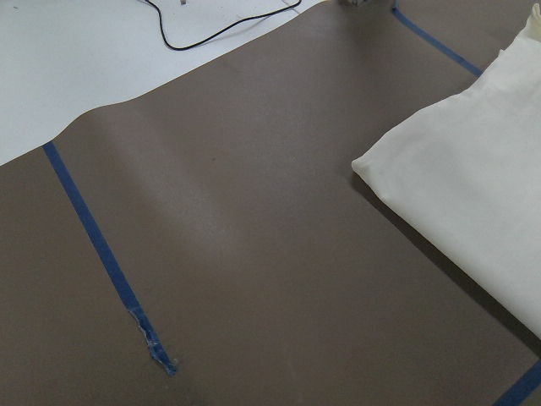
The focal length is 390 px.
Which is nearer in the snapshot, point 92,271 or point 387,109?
point 92,271

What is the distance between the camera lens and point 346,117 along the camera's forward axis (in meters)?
0.385

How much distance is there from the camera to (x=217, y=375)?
0.273 m

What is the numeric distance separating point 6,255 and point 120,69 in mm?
361

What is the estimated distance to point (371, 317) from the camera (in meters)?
0.288

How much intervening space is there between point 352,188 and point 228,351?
0.169 meters

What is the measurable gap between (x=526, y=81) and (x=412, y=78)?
113 millimetres

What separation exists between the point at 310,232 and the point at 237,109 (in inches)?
6.03

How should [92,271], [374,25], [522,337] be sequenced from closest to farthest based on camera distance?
[522,337] → [92,271] → [374,25]

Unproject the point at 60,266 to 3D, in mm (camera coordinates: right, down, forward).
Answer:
(-171, 50, 319)

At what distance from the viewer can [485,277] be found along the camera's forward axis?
0.291 metres

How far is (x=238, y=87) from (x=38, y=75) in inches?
14.66

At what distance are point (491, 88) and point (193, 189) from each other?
12.16 inches

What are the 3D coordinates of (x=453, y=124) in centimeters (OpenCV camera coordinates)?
(17.2, -7.6, 36.9)

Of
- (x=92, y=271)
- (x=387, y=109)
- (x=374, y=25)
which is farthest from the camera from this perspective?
(x=374, y=25)

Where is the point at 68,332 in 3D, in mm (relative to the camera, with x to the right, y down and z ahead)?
(-151, 95, 292)

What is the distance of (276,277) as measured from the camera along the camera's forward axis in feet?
1.007

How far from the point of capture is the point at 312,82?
1.346ft

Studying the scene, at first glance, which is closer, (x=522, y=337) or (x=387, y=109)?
(x=522, y=337)

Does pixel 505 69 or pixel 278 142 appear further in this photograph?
pixel 505 69

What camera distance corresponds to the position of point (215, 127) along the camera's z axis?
1.265 feet

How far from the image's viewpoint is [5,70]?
0.600m

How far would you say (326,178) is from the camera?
35.0cm
